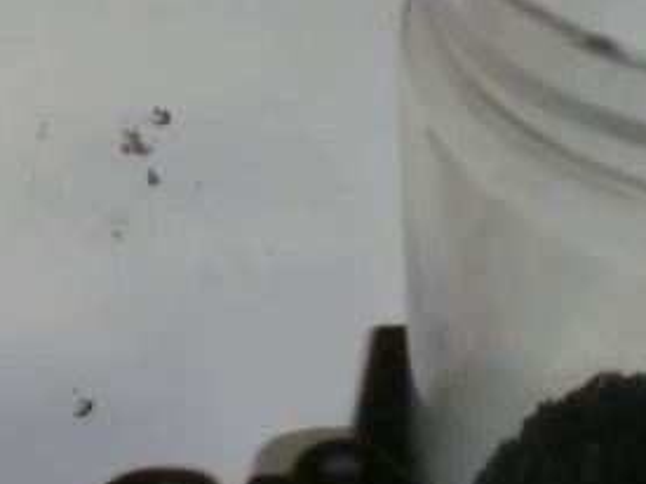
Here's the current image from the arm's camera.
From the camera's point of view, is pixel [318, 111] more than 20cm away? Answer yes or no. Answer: yes
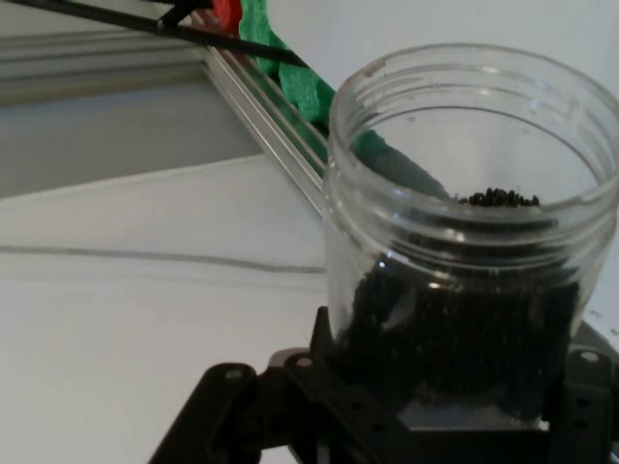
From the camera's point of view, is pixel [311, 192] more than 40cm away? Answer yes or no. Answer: yes
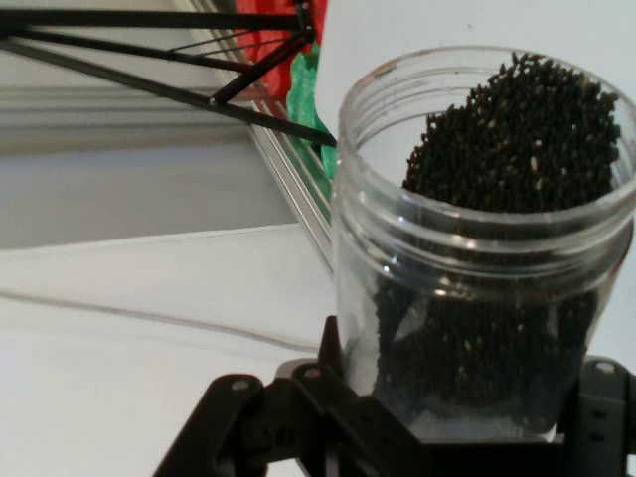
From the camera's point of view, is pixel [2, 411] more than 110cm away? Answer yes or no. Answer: no
